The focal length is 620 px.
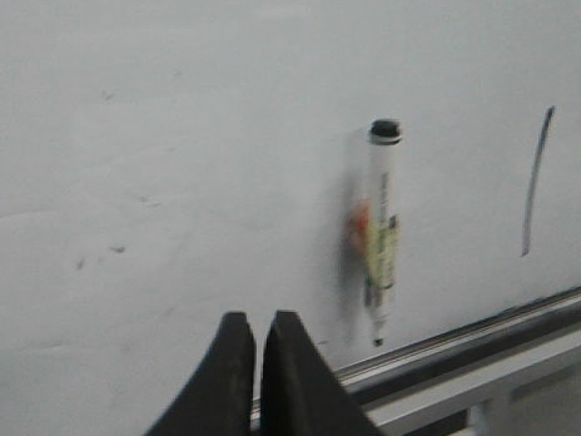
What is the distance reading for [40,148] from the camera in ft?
0.803

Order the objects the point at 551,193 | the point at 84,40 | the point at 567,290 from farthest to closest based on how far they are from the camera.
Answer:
the point at 567,290 > the point at 551,193 > the point at 84,40

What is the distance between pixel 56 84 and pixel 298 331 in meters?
0.177

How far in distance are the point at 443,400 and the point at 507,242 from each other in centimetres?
11.9

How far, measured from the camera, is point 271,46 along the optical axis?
27.1 centimetres

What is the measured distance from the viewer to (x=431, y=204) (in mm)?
358

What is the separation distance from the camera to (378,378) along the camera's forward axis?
399 mm

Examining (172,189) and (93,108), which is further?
(172,189)

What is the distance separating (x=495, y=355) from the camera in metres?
0.458

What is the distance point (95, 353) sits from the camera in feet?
0.978

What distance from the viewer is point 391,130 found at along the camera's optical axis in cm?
29.5

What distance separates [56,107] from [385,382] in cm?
26.9

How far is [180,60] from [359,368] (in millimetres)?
227

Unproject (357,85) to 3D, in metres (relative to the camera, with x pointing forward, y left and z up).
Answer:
(0.300, -0.033, 0.065)

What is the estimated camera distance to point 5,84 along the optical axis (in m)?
0.228

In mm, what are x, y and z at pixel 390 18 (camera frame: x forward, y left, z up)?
(293, -47, 95)

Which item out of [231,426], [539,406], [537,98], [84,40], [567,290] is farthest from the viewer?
[539,406]

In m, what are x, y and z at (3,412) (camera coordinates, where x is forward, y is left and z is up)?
(0.289, 0.133, -0.090)

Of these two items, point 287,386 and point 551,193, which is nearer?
point 287,386

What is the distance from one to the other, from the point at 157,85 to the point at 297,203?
9.7 cm

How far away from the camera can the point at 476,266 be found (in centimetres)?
40.1

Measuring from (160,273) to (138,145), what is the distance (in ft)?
0.218

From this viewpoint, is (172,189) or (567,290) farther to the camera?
(567,290)
